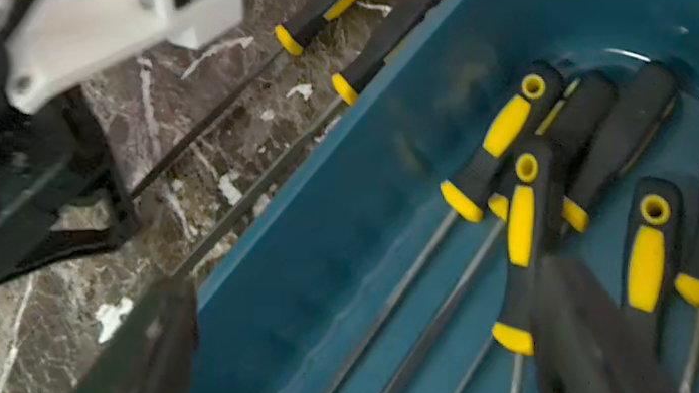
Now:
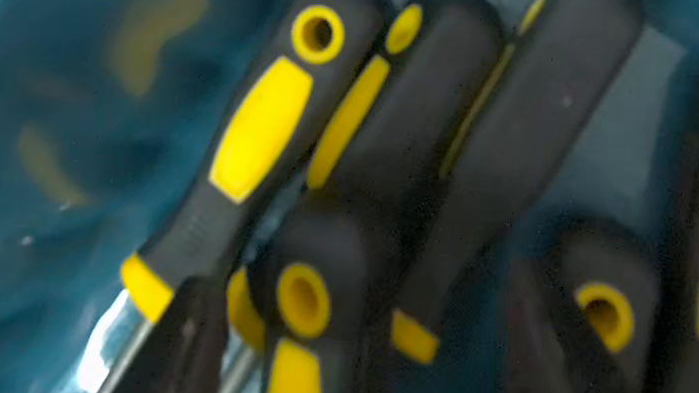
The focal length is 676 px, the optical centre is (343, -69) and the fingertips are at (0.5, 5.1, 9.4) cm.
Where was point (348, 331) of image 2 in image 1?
[545, 180]
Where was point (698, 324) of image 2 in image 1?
out of view
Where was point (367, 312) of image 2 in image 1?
[553, 175]
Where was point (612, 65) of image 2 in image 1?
[665, 99]
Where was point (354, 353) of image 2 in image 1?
[547, 189]
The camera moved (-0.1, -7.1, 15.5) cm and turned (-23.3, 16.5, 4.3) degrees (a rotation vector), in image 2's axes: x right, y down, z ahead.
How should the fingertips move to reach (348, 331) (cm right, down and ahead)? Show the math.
In image 1: (545, 180)
Lens distortion: small
Without the rotation = (545, 180) rotated by (23.3, -16.5, -4.3) degrees = (343, -118)
Shift in y = -118 - 331 = -449 px
Pixels from centre = -118 - (-69) = -49 px
Depth = (focal length × move down - pixels from centre × move ahead) / shift = (676 × (-7.1) - (-49) × 15.5) / (-449) = (-4799.6 - (-759.5)) / (-449) = -4040.1 / (-449) = 9.0 cm
Right of the camera ≈ 0.1 cm
Down from the camera ≈ 5.0 cm
Offset = (right, down, depth) - fingertips = (0.1, 5.0, 9.0) - (0.5, 5.1, 9.4) = (-0.4, -0.1, -0.4) cm
Is that point where the fingertips would close? yes
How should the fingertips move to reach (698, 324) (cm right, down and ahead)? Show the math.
In image 1: out of view, so can't triangulate
Estimated depth ≈ 9.4 cm
Right of the camera ≈ 5.0 cm
Down from the camera ≈ 5.1 cm
Offset = (right, down, depth) - fingertips = (5.0, 5.1, 9.4) - (0.5, 5.1, 9.4) = (4.5, 0.0, 0.0) cm
Is that point where the fingertips would close? maybe
